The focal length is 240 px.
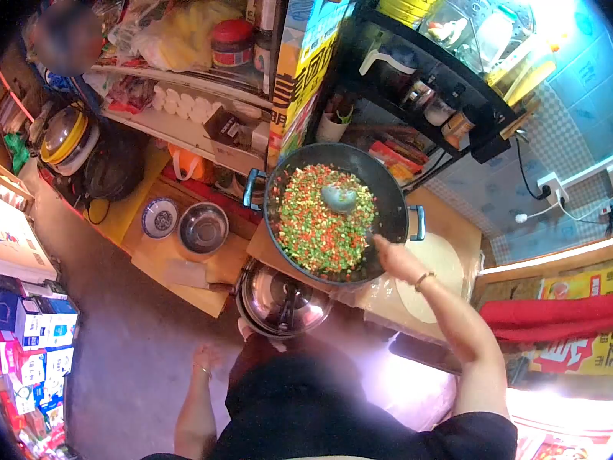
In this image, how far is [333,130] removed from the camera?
72.3 cm

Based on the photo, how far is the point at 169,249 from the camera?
83.2 cm

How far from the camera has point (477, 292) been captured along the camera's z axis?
3.262 feet

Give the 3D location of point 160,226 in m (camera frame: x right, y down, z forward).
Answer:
(-0.593, -0.021, 0.830)

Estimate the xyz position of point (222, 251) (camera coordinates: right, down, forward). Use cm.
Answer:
(-32.7, 8.1, 87.4)

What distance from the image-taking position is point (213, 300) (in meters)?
0.802

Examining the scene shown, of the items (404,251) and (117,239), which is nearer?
(404,251)

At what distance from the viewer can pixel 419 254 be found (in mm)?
788

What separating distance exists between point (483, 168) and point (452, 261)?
0.390 m

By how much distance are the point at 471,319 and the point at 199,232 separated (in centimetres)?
88.7

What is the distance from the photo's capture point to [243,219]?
0.927 metres

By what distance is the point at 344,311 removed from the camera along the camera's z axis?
1.257 meters

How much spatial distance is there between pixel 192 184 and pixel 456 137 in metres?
0.982

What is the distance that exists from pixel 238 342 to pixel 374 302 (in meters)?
0.909

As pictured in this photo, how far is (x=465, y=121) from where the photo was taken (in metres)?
0.440

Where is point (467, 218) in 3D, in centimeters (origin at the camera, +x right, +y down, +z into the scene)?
(70.6, -5.6, 86.8)

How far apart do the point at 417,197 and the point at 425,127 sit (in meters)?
0.412

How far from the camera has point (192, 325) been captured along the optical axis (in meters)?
1.154

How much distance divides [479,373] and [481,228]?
92.0 cm
